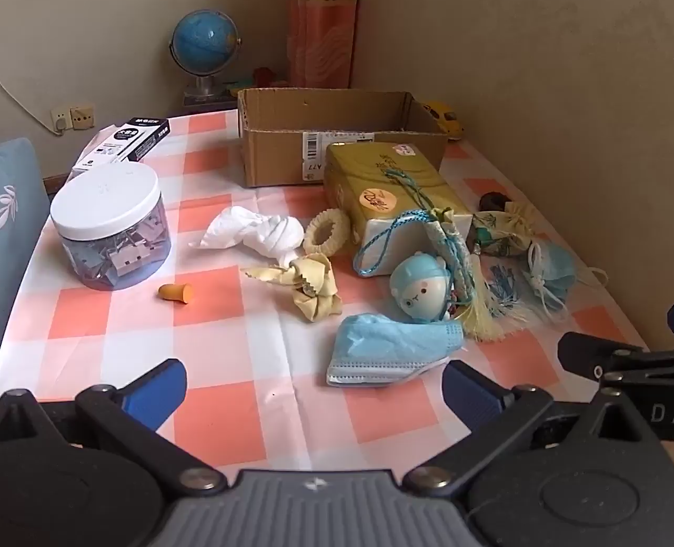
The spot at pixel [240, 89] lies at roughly 115 centimetres from the camera.
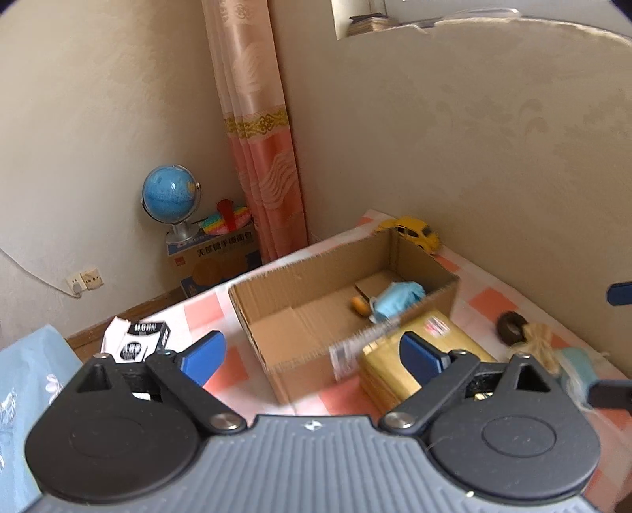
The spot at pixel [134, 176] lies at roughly 96 centimetres from the camera.
